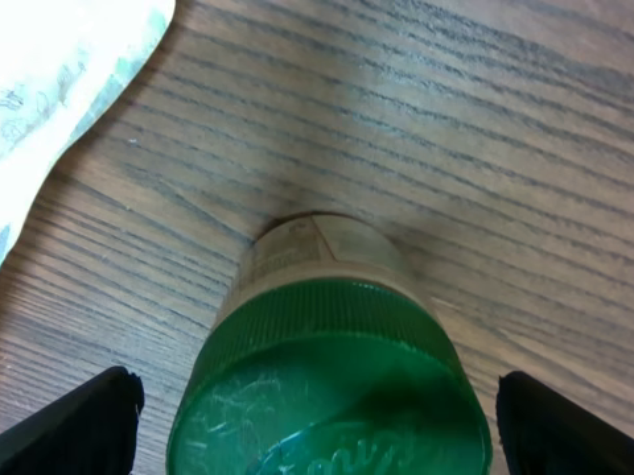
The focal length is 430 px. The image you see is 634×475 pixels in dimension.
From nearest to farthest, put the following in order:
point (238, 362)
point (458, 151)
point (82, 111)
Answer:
point (238, 362)
point (82, 111)
point (458, 151)

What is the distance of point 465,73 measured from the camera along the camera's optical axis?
0.467ft

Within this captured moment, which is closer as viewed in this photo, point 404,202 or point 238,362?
point 238,362

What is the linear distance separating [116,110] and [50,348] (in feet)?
0.33

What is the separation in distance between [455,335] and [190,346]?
0.348 ft

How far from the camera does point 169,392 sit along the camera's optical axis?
17.8 centimetres

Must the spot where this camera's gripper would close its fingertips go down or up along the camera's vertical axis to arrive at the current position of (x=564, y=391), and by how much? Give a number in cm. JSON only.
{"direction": "down", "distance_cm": 3.1}

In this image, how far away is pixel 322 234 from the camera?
0.439 ft

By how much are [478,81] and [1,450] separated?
6.04 inches

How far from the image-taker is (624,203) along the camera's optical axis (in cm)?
15.6

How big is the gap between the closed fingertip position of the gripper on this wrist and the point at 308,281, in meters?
0.03

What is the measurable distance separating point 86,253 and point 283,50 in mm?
102

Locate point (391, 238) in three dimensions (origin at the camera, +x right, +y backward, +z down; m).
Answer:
(0.028, -0.159, 0.000)

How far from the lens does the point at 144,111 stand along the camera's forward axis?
145 millimetres

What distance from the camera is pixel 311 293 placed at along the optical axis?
0.297ft

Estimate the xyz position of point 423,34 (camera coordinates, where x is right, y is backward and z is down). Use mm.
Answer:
(35, -139, -67)

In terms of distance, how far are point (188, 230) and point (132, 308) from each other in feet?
0.13

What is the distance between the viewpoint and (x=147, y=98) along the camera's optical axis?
5.67 inches

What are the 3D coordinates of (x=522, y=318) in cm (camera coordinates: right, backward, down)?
(8.2, -16.9, 3.3)

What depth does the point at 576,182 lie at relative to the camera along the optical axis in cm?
15.3

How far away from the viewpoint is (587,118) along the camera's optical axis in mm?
147

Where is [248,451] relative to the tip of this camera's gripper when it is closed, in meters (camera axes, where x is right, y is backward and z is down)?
(-0.015, 0.012, 0.007)

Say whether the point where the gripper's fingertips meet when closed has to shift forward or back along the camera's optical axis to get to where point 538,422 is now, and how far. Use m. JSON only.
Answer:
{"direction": "back", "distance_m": 0.019}

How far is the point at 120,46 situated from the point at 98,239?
6.9 cm

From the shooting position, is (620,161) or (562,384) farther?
(562,384)

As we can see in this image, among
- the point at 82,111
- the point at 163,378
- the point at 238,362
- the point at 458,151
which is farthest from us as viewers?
the point at 163,378

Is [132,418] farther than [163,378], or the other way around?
[163,378]
